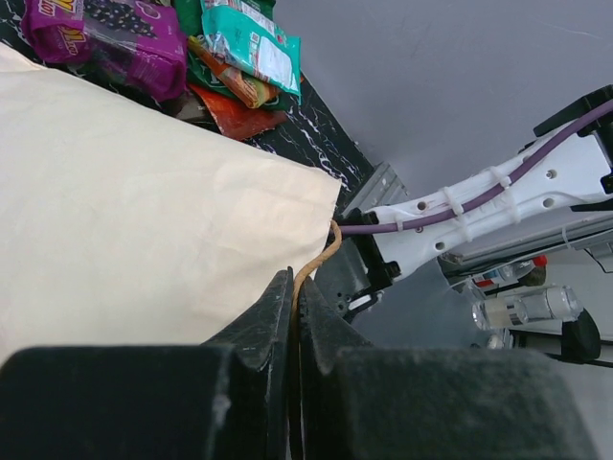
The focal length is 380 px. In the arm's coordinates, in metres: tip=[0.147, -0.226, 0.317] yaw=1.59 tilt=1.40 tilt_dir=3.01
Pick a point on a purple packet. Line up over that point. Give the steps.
Purple packet: pixel (132, 40)
Where the gripper would land: (90, 361)
Offset right in the image ~ -0.058 m, ignoring height (the point only appears right of the landing spot because of the viewpoint)
Offset up in the image ~ 0.312 m
Image right, in the arm's axes = (cos(yaw), sin(yaw)) = (cos(1.59), sin(1.59)) = (-0.019, 1.000)
Image up, in the arm's axes = (-sin(yaw), cos(yaw)) = (-1.000, -0.019)
Move = offset right * image right + offset up * image up = -0.058 * (-0.019, 1.000) + 0.312 * (-1.000, -0.019) = (-0.311, -0.064) m
Goal = tip + move = (0.147, -0.226) + (-0.311, -0.064) = (-0.164, -0.290) m
Length of the move = sqrt((-0.311)**2 + (-0.064)**2) = 0.318 m
Lined up before the move (within 0.02 m)? 0.318 >= 0.02, so no
